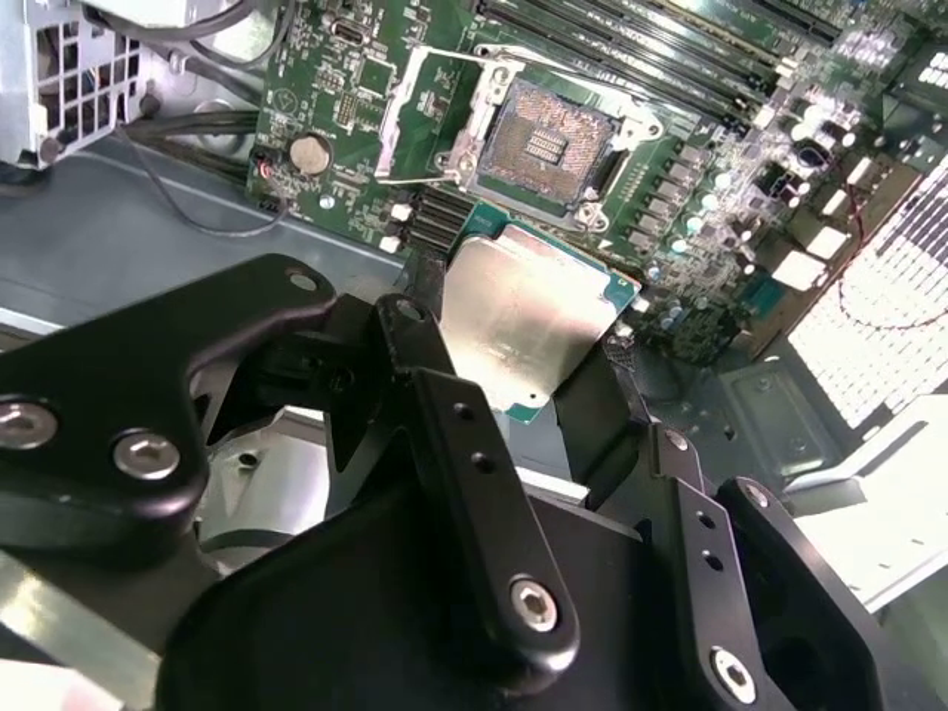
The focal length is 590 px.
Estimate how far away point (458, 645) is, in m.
0.064
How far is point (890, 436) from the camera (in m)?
0.240
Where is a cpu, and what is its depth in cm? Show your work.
Pixel: (525, 311)
Edges: (444, 280), (584, 355)
Size in the image = sqrt((584 - 444)^2 + (355 - 280)^2) = 159 px
True size ≈ 4.1 cm
Distance = focal length * true size / size in the image = 590 * 4.1 / 159 = 15.2 cm
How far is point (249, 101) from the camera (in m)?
0.309
